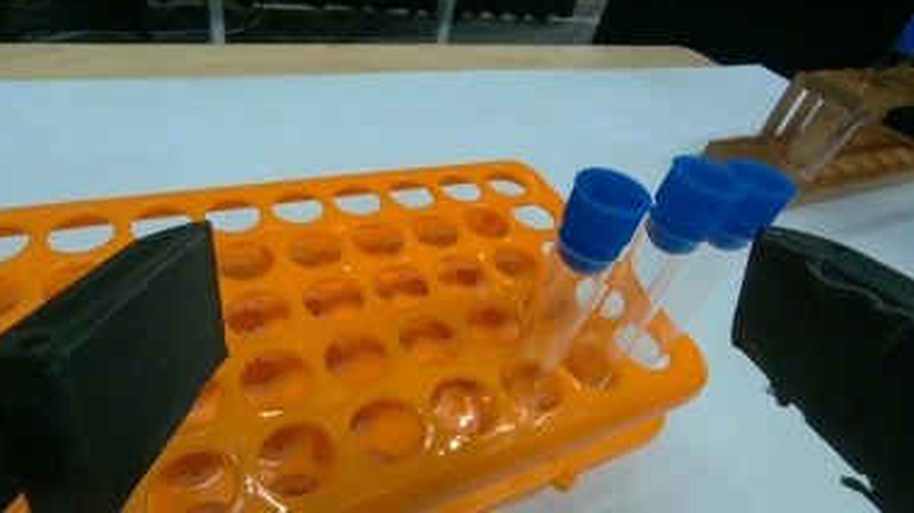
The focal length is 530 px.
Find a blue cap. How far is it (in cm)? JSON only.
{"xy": [610, 202], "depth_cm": 11.0}
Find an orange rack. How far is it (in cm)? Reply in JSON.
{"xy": [354, 417], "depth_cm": 13.5}
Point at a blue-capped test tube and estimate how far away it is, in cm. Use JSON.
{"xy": [700, 192], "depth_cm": 11.3}
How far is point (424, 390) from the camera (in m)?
0.14
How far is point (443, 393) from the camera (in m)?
0.15
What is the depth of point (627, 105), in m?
0.44
